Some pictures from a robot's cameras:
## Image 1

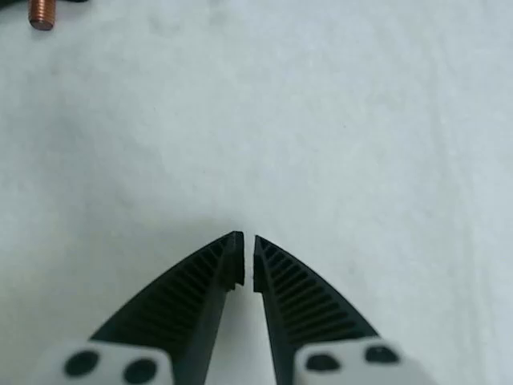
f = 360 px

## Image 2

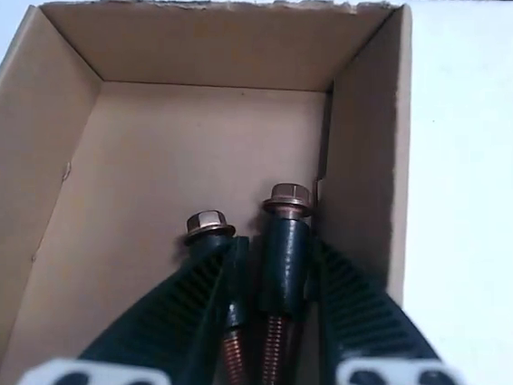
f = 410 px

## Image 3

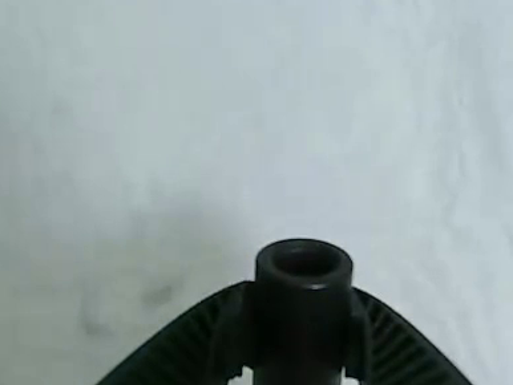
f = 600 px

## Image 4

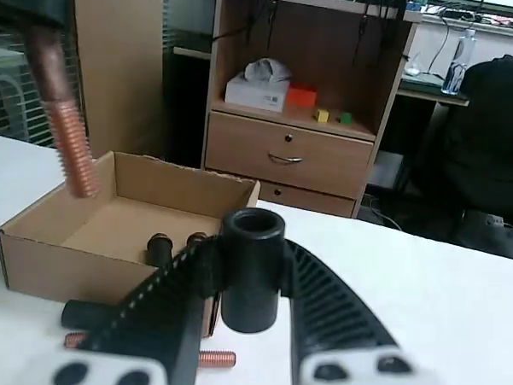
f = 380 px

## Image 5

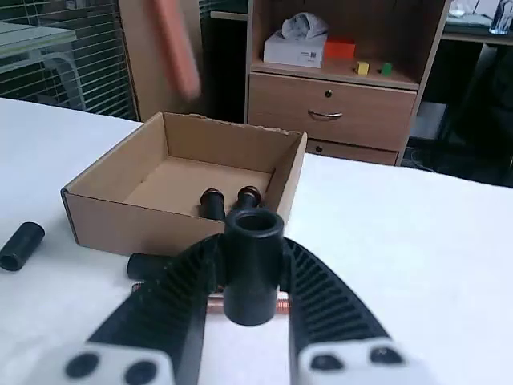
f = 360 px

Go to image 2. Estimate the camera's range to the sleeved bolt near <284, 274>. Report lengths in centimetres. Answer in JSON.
{"result_cm": 14.1}
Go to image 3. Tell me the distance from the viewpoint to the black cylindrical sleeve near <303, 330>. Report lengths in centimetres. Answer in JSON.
{"result_cm": 11.7}
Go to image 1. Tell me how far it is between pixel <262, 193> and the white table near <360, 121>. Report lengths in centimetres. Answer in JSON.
{"result_cm": 4.8}
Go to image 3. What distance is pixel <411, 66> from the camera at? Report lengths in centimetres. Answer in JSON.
{"result_cm": 18.2}
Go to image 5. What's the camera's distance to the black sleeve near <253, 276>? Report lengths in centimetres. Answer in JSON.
{"result_cm": 12.0}
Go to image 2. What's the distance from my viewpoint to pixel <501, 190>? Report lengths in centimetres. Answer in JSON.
{"result_cm": 16.8}
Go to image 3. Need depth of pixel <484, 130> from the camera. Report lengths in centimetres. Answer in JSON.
{"result_cm": 17.5}
